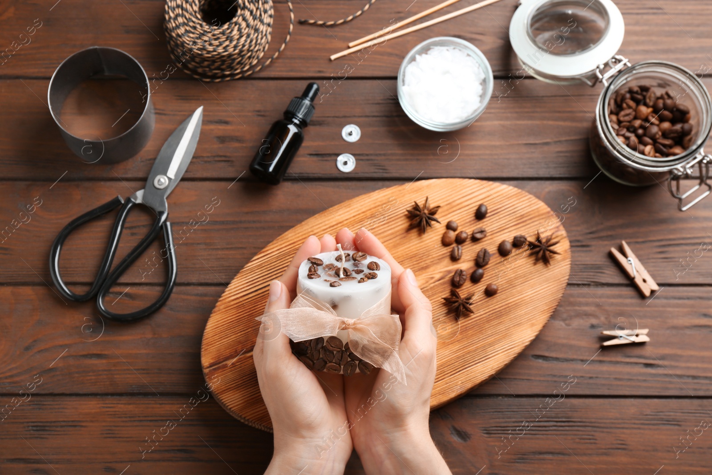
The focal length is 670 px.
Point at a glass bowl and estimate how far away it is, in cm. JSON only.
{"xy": [470, 53], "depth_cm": 53.7}
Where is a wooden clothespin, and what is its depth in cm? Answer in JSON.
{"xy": [634, 270], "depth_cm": 53.0}
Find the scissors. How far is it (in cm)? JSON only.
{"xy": [147, 198], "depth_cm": 52.0}
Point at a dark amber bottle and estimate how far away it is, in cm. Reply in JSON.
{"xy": [284, 138], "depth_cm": 51.9}
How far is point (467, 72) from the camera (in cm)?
53.1
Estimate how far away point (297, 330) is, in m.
0.40
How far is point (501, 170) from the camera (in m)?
0.54
